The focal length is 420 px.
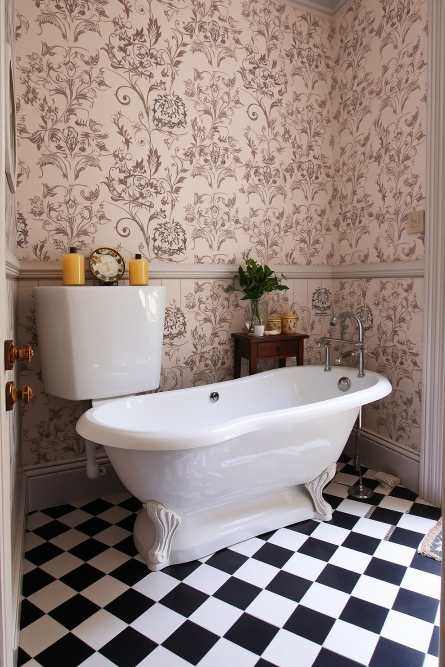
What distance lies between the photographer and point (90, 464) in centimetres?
187

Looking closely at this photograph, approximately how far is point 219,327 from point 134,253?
24.2 inches

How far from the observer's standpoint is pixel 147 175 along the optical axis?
2.12m

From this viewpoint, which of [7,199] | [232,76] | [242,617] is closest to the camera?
[242,617]

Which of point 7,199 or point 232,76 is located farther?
point 232,76

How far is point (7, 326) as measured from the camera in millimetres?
1348

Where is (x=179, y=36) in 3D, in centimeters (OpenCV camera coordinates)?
(-22, -151, 214)

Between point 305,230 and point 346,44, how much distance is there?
3.60ft

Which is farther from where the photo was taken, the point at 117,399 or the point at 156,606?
the point at 117,399

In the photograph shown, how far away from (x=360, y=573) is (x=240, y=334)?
1.29 metres

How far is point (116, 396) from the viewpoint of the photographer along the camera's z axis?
6.17 ft

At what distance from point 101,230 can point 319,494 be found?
1.58m

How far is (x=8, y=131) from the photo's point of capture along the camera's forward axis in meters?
1.42

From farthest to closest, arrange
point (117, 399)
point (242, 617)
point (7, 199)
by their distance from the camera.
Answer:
point (117, 399) > point (7, 199) > point (242, 617)

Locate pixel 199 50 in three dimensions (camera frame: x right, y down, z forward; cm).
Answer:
(-12, -147, 220)

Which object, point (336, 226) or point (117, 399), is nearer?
point (117, 399)

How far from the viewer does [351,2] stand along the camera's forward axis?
96.1 inches

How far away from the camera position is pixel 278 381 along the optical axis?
7.52 ft

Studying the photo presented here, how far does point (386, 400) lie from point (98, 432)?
1.61m

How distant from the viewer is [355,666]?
3.75 ft

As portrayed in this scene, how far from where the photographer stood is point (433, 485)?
6.50 ft

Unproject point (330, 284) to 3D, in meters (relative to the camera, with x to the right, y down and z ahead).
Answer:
(0.70, -0.32, 2.74)

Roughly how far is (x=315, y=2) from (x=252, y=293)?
5.82ft
